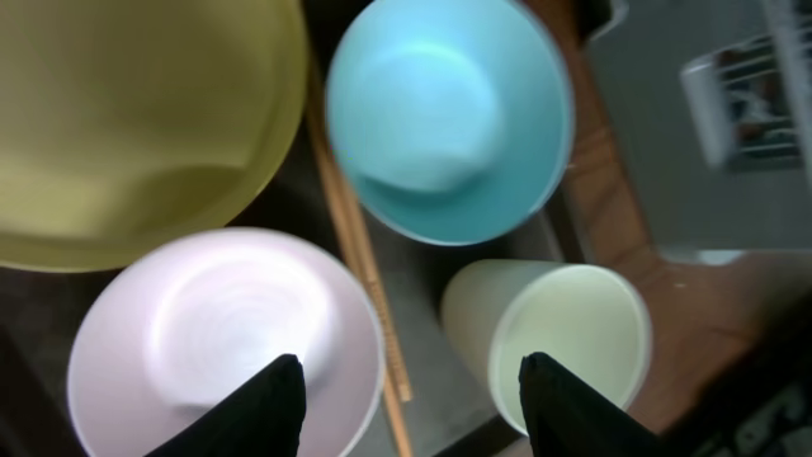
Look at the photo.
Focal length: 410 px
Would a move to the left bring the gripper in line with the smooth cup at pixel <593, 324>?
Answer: No.
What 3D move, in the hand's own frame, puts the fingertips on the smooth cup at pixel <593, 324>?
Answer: Right: 3.4 in, down: 2.1 in, forward: 3.3 in.
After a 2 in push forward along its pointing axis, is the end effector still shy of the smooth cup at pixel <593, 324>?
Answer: Yes.
